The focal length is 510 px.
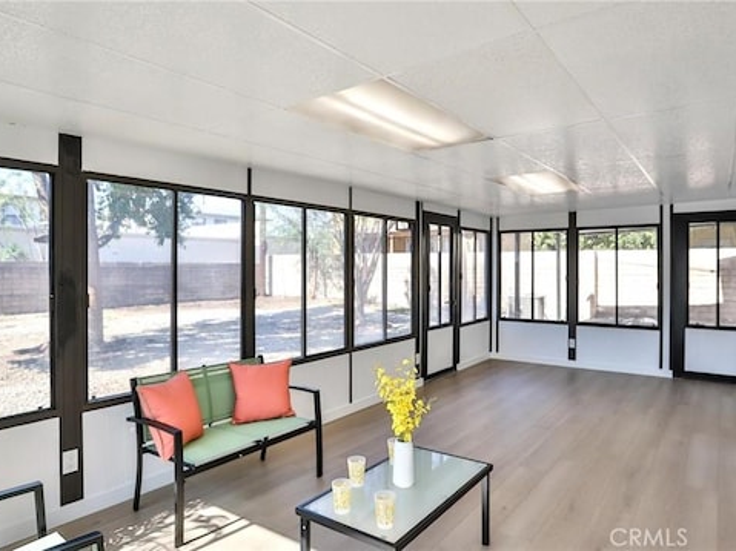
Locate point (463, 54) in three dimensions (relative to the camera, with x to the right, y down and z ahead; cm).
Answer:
(38, -88, 203)

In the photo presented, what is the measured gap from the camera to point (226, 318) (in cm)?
411

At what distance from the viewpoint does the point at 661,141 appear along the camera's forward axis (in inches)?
133

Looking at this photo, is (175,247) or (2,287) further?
(175,247)

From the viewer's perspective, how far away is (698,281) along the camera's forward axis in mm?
6672

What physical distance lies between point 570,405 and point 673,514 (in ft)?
8.12

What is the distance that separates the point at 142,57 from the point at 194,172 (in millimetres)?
1790

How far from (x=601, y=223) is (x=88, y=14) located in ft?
23.3

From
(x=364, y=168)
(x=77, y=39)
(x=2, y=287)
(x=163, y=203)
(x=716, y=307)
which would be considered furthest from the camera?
(x=716, y=307)

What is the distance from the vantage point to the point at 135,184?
3437 millimetres

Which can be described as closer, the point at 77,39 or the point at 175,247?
the point at 77,39

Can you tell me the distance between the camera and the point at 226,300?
410 centimetres

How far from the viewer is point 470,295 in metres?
7.79

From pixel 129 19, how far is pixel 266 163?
7.64 feet

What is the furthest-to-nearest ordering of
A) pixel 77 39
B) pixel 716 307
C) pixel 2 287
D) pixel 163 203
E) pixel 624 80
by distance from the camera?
pixel 716 307
pixel 163 203
pixel 2 287
pixel 624 80
pixel 77 39

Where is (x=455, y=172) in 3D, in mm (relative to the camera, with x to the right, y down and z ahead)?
(783, -921, 4543)

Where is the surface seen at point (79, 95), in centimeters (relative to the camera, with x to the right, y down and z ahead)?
(-139, -86, 245)

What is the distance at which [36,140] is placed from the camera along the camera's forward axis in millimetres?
2948

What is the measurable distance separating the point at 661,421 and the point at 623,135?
10.2 ft

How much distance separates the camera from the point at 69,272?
3.10 metres

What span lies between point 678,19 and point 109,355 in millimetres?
3495

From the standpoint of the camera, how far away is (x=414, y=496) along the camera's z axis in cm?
249
